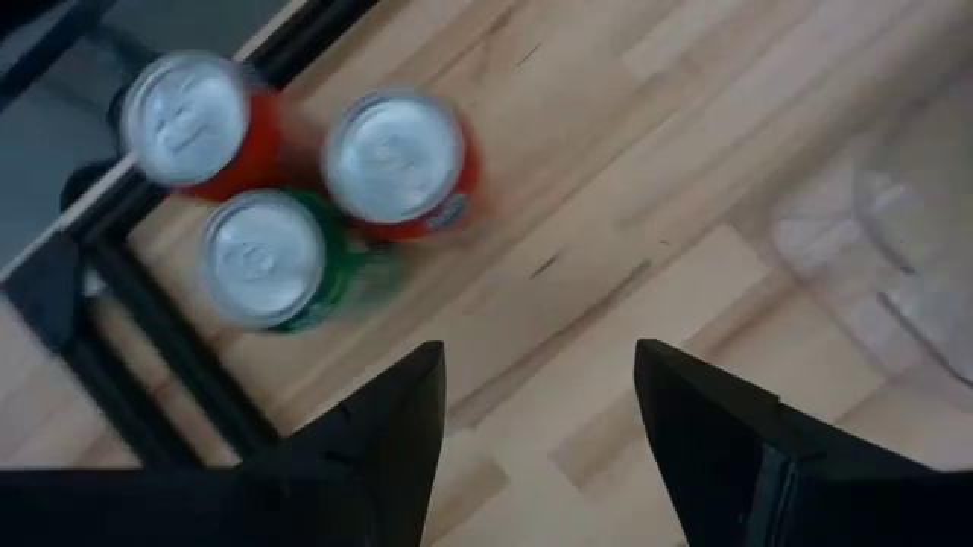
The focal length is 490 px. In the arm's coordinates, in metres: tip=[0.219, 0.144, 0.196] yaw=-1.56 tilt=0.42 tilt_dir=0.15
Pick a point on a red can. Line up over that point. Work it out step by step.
Red can: pixel (400, 160)
Spot straight below the gripper: (529, 329)
Error right in the picture: about -0.051 m
Error up in the picture: about 0.072 m
Picture right, in the arm's axes = (cos(yaw), sin(yaw)) = (cos(-1.56), sin(-1.56)) = (0.011, -1.000)
Picture up, in the arm's axes = (-sin(yaw), cos(yaw)) = (1.000, 0.011)
Move = error right * picture right + error up * picture up = -0.051 * (0.011, -1.000) + 0.072 * (1.000, 0.011) = (0.071, 0.052) m
New position = tip + move = (0.219, 0.144) + (0.071, 0.052) = (0.290, 0.196) m
Distance to move = sqrt(0.071^2 + 0.052^2) = 0.088 m
Lined up already (within 0.02 m)? 0.088 >= 0.02, so no
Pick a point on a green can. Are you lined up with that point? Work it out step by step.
Green can: pixel (292, 271)
Spot straight below the gripper: (529, 329)
Error right in the picture: about -0.097 m
Error up in the picture: about 0.028 m
Picture right, in the arm's axes = (cos(yaw), sin(yaw)) = (cos(-1.56), sin(-1.56)) = (0.011, -1.000)
Picture up, in the arm's axes = (-sin(yaw), cos(yaw)) = (1.000, 0.011)
Move = error right * picture right + error up * picture up = -0.097 * (0.011, -1.000) + 0.028 * (1.000, 0.011) = (0.027, 0.097) m
New position = tip + move = (0.219, 0.144) + (0.027, 0.097) = (0.246, 0.241) m
Distance to move = sqrt(0.027^2 + 0.097^2) = 0.101 m
Lined up (within 0.02 m)? 0.101 >= 0.02, so no
